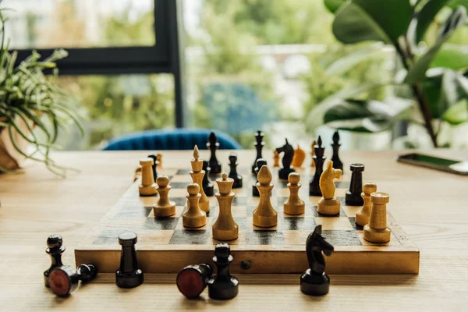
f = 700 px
Is it the black chess piece at [316, 265] or the spot at [446, 225] that's closer to the camera? Return JSON. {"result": "black chess piece at [316, 265]"}
How far does the camera sit from the spot at [410, 250]? Report lengths in cm. Return JSON. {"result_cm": 77}
Range to the wooden chessboard at [250, 241]? Report lengths in cm. Return JSON. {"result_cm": 80}
Camera-to-spot at [156, 239] range? Report lengths in cm. Return JSON. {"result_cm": 81}
What's the as-the-crow-flies distance from the black chess piece at [316, 265] to the spot at [446, 225]? Report lengths in cm. Return JSON. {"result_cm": 26}
I need to know if the spot at [38, 248] is closer than 40 centimeters to the camera. Return JSON. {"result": false}
what is distance between the wooden chessboard at [250, 241] and the spot at [38, 248]
Report lengths in cm. Return JSON. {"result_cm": 26}
